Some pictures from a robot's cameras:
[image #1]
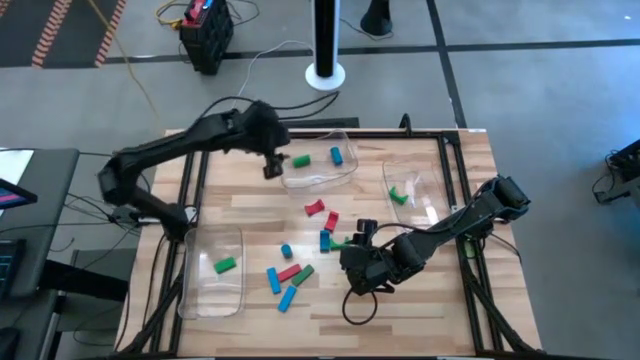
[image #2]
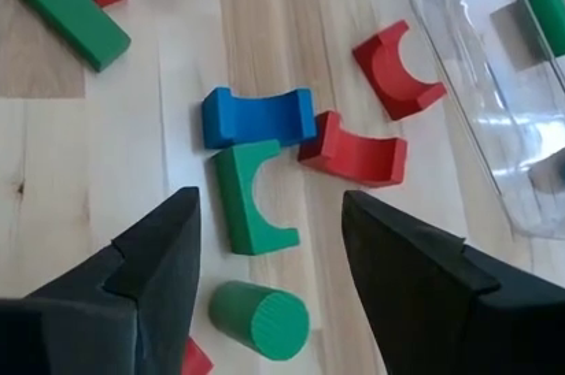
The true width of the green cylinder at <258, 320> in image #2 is 28 millimeters.
